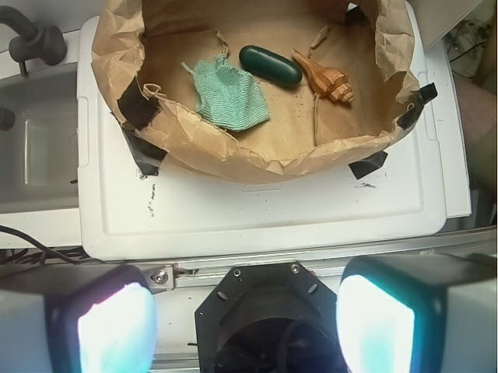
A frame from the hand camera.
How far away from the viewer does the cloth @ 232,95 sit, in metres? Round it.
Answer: 0.26
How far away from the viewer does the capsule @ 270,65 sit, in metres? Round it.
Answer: 0.27
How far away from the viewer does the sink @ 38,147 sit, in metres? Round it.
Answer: 0.37
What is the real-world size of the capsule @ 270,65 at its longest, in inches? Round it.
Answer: 3
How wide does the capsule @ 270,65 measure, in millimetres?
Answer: 28
